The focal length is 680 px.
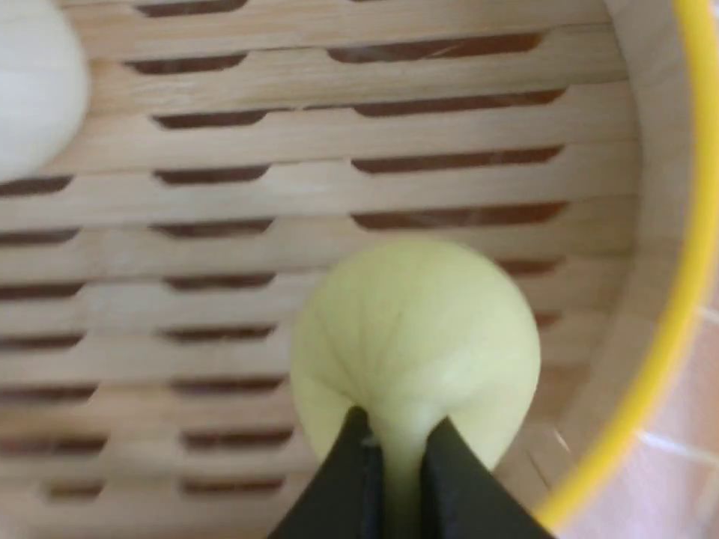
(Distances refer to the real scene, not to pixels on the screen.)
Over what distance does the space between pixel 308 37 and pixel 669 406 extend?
142mm

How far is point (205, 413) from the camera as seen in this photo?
17.9 cm

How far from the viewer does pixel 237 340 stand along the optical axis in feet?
0.58

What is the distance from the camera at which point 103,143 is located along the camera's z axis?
0.17 meters

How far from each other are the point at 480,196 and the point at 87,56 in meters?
0.10

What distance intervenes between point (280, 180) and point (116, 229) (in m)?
0.04

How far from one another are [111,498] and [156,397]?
0.106 feet

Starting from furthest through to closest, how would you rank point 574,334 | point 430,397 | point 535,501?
1. point 574,334
2. point 535,501
3. point 430,397

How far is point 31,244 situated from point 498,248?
0.12 m

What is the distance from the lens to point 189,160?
0.17m

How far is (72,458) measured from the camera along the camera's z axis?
0.607ft

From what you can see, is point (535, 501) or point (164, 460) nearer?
point (535, 501)

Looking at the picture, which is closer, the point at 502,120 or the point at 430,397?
the point at 430,397

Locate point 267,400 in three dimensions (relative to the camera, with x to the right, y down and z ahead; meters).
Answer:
(-0.024, 0.034, 0.177)

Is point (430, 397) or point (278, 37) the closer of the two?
point (430, 397)

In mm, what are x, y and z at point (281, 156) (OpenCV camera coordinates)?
(-20, -28, 171)

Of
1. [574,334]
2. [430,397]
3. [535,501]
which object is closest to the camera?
[430,397]

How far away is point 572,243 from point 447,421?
78mm

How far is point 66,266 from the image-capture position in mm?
178

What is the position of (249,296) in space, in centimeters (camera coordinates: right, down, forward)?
(-2.8, 0.7, 17.5)

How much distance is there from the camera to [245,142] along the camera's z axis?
0.562ft

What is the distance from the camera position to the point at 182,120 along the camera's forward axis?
172 millimetres

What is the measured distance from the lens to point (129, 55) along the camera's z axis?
6.74 inches
